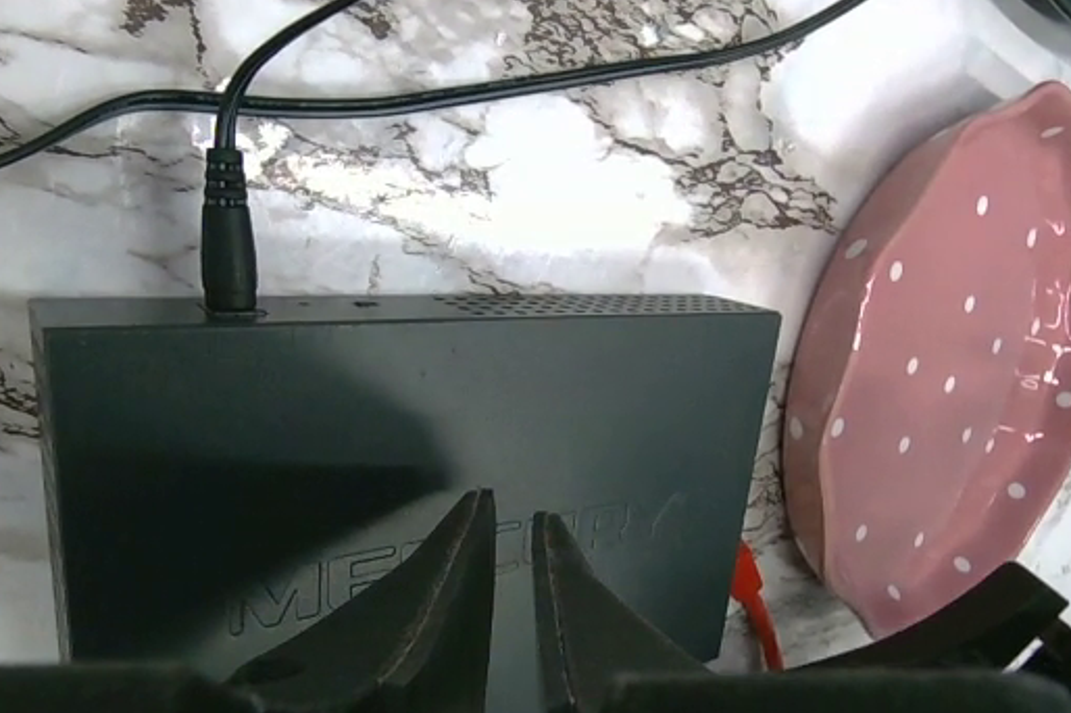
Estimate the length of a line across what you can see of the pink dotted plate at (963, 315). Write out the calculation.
Actual size ~ 18.0 cm
Opposite edges: (859, 615), (1052, 84)
Size in the image = sqrt((1052 - 859)**2 + (615 - 84)**2) = 565 px
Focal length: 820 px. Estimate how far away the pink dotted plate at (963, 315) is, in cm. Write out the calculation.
Depth = focal length * actual size / size in the image = 820 * 18.0 / 565 = 26.1 cm
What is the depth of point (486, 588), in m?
0.150
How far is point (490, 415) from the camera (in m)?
0.159
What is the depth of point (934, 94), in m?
0.254
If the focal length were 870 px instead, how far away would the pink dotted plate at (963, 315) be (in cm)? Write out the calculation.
Depth = focal length * actual size / size in the image = 870 * 18.0 / 565 = 27.7 cm
